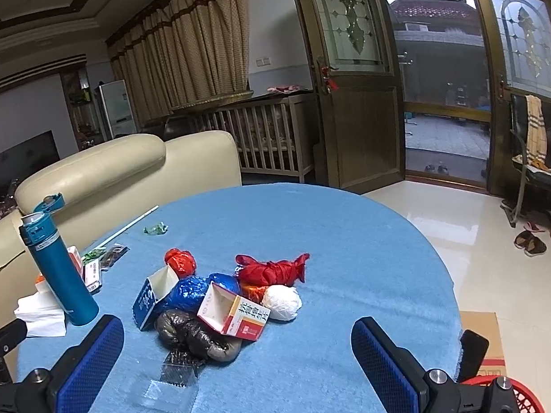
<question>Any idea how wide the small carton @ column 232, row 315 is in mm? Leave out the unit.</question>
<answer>47</answer>
